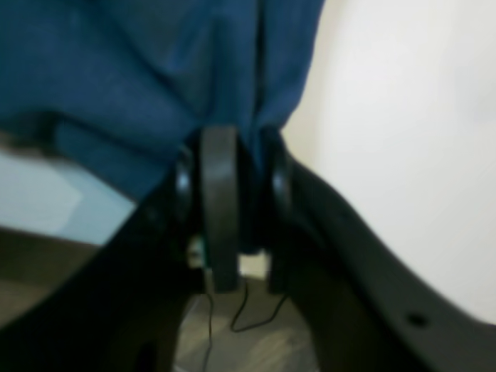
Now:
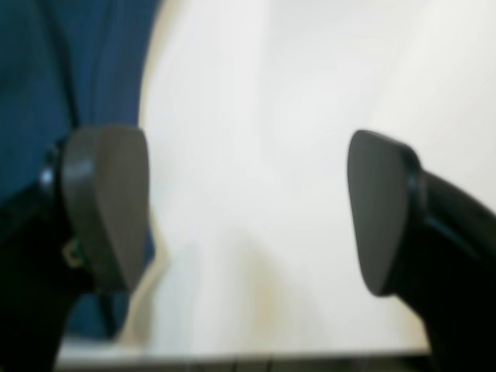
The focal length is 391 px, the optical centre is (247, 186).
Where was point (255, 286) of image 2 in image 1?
[388, 229]
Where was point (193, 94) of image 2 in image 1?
out of view
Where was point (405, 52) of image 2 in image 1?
out of view
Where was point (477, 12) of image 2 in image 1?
out of view
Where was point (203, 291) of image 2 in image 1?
hidden
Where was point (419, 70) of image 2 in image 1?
out of view
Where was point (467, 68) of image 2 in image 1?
out of view
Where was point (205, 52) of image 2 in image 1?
out of view
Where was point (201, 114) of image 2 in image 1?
[392, 3]
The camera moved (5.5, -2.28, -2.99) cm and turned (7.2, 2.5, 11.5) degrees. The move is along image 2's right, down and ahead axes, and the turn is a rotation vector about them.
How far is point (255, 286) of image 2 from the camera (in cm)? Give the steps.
Same point in image 1: (388, 229)
Lens distortion: small
With the camera's turn undone = (388, 229) rotated by (-7.2, -2.5, -11.5) degrees = (382, 251)
Parallax in x = 382 - 255 = 127 px
Pixels from centre = 382 - 247 = 135 px
Depth = (focal length × move right - pixels from centre × move ahead) / parallax = (391 × 5.5 - 135 × (-2.99)) / 127 = (2150.5 - (-403.65)) / 127 = 2554.15 / 127 = 20.1 cm
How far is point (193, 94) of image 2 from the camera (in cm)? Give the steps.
Same point in image 1: out of view, so can't triangulate
Estimated depth ≈ 17.7 cm
